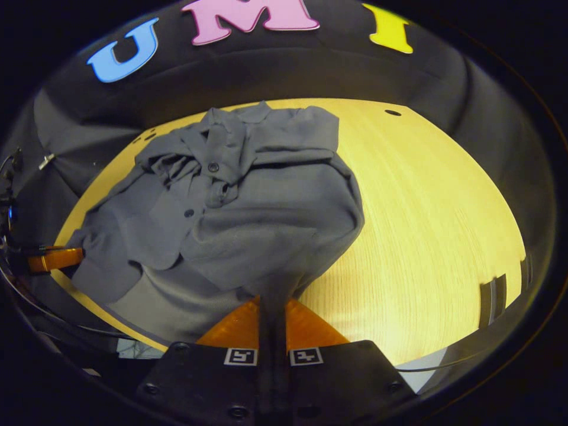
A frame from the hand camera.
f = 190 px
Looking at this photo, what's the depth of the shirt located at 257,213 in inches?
8.1 inches.
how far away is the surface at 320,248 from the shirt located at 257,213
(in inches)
3.2 inches.
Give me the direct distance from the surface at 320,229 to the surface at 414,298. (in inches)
5.2 inches.
